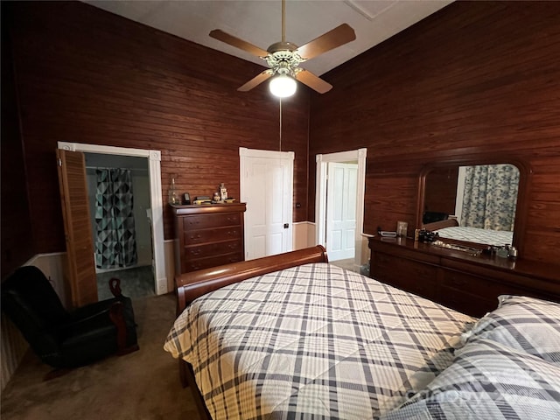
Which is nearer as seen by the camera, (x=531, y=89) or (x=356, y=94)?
(x=531, y=89)

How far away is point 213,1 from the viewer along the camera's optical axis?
2.51 m

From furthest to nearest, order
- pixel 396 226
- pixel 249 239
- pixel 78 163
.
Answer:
pixel 249 239
pixel 396 226
pixel 78 163

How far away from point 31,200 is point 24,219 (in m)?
0.25

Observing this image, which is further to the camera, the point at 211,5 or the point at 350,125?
the point at 350,125

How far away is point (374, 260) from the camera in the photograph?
120 inches

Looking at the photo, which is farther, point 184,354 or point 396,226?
point 396,226

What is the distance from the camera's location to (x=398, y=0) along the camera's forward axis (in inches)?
98.0

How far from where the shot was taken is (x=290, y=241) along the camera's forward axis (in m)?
4.46

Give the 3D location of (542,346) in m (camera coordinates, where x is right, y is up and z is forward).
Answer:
(0.99, -0.52, 0.89)

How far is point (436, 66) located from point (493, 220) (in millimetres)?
1836

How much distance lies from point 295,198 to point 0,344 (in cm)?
383

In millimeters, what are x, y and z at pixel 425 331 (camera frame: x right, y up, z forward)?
(775, -644, 1253)

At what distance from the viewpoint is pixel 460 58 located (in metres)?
2.53

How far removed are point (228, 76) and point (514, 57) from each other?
3332mm

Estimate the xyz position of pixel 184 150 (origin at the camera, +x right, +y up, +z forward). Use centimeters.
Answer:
(-136, 85, 334)

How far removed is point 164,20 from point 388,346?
391 cm

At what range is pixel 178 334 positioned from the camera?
1.56m

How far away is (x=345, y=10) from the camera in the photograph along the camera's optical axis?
2619 mm

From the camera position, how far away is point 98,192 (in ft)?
12.9

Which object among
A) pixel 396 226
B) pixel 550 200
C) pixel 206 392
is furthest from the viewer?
pixel 396 226

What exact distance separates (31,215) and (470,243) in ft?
15.6

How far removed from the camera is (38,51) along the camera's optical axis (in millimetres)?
2465
